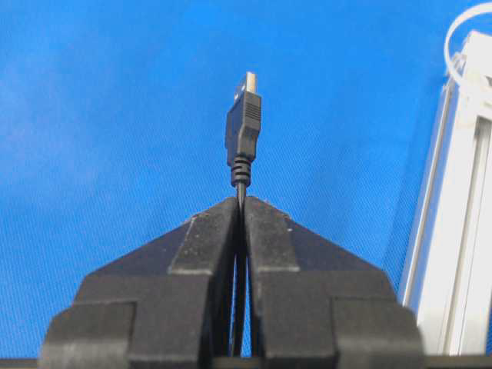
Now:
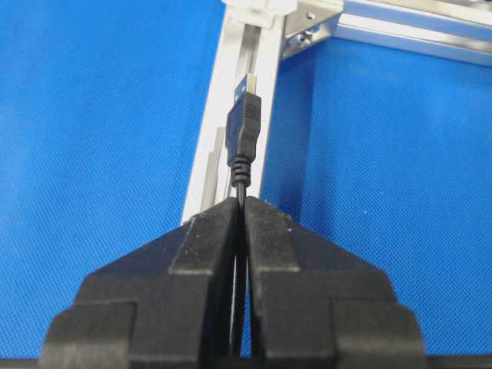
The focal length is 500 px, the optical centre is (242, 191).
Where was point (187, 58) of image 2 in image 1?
[399, 133]
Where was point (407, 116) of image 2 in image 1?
out of view
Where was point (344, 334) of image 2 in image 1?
on the gripper
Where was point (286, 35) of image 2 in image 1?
out of view
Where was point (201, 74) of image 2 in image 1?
[411, 151]
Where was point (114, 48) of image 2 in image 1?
[332, 112]
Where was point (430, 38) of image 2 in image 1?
out of view
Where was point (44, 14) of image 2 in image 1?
[271, 70]
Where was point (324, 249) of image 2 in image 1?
on the gripper
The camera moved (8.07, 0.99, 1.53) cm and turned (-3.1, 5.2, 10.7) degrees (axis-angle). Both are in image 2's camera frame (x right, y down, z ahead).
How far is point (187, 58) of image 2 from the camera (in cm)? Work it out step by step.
Same point in image 1: (399, 133)
Lens distortion: small
Corrected for the turn = (399, 133) rotated by (3.1, -5.2, -10.7) degrees = (336, 83)
Shift in x = 336 - 187 = 149 px
Pixels from centre = 336 - 242 = 94 px
Depth = (focal length * move right - pixels from centre * move ahead) / shift = (500 * 8.07 - 94 * 1.53) / 149 = (4035 - 143.82) / 149 = 3891.18 / 149 = 26.1 cm
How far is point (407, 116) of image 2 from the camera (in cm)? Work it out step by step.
Same point in image 1: out of view, so can't triangulate
Depth ~ 25.9 cm
